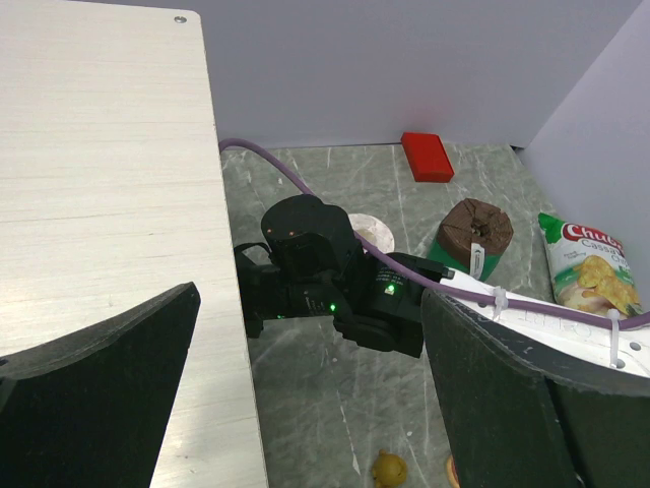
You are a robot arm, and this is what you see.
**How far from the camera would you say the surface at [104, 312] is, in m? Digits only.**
0.216

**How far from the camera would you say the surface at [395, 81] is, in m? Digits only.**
0.771

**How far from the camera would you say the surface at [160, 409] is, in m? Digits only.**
0.118

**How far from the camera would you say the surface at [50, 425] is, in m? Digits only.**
0.071

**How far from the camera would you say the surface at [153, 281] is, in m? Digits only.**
0.232

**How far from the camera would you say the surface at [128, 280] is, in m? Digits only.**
0.229

